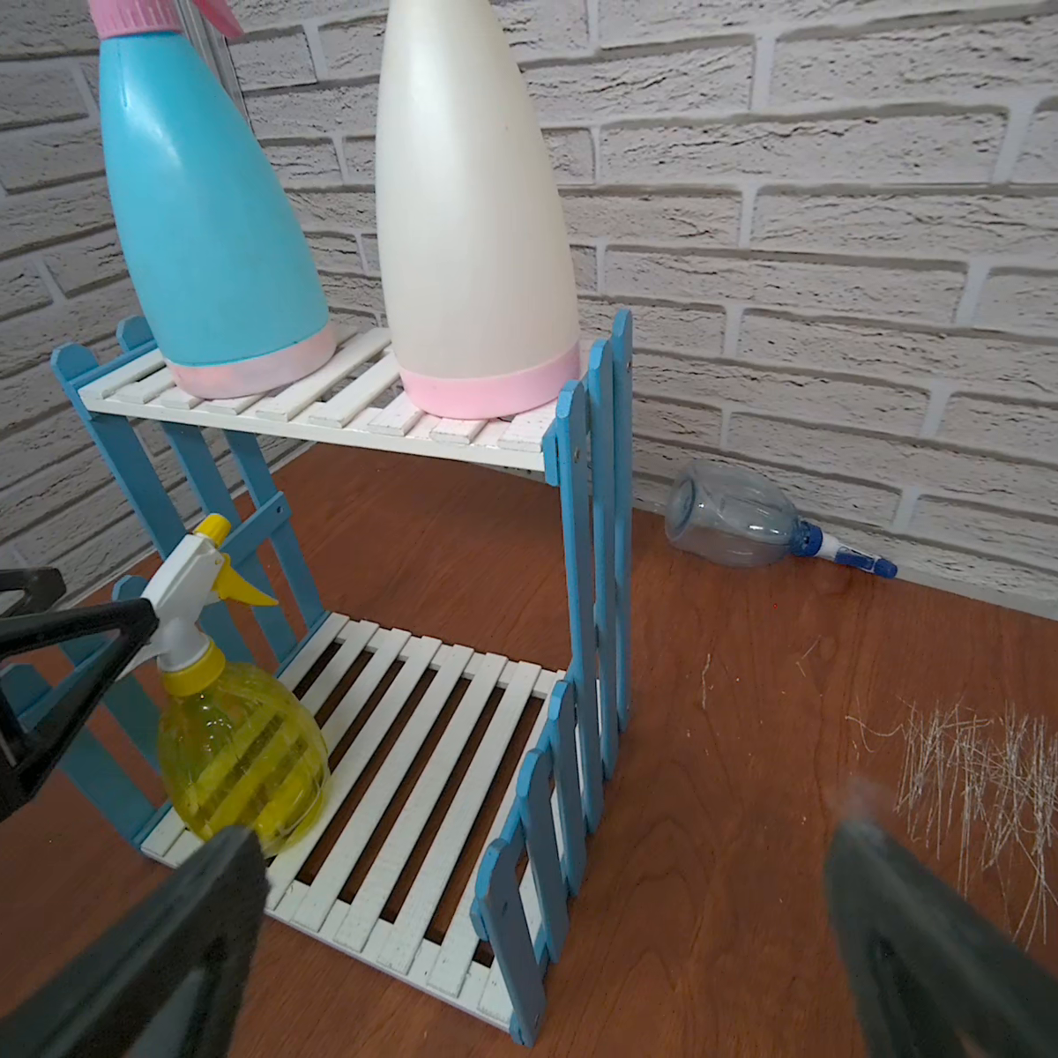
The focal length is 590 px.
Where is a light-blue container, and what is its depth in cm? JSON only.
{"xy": [206, 226], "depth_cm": 26.4}
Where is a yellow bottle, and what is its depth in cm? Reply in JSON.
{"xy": [242, 751], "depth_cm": 35.5}
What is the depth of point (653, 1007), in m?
0.326
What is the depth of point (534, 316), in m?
0.248
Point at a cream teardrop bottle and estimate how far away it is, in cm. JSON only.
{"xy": [477, 270], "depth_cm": 23.3}
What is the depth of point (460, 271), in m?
0.234
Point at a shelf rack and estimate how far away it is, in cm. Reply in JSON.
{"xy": [347, 406], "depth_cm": 28.3}
